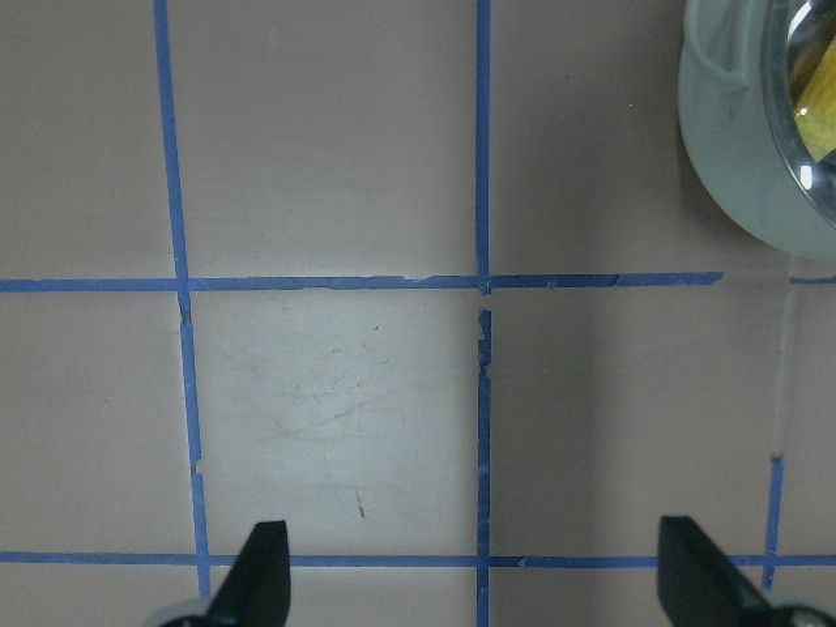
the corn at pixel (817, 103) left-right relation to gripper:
right
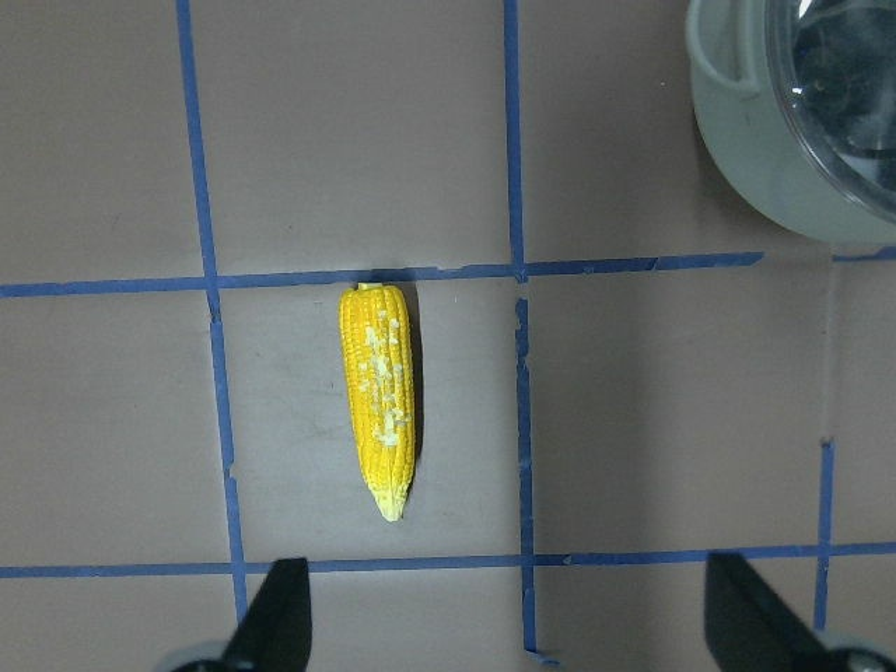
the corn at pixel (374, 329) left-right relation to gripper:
left
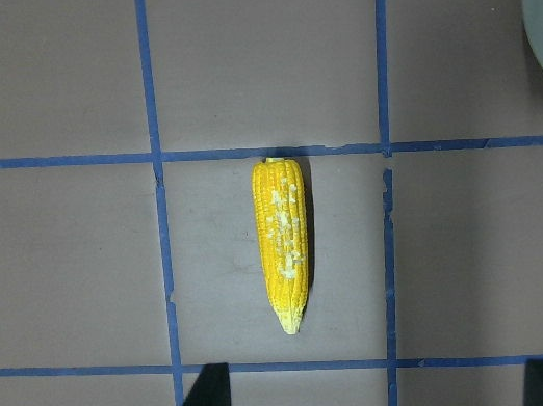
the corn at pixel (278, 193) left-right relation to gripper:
left
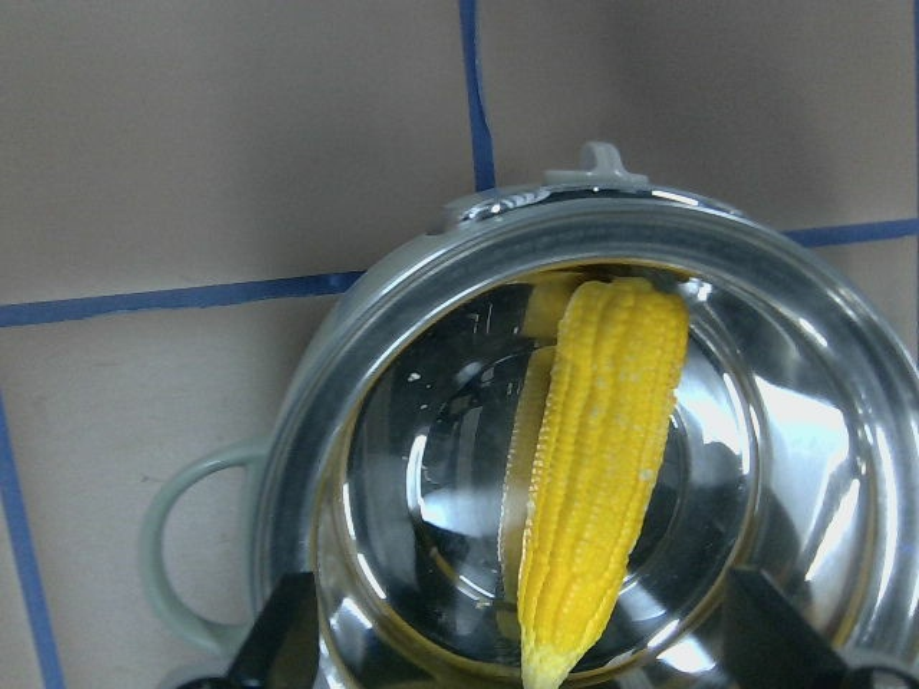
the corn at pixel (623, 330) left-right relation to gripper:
right
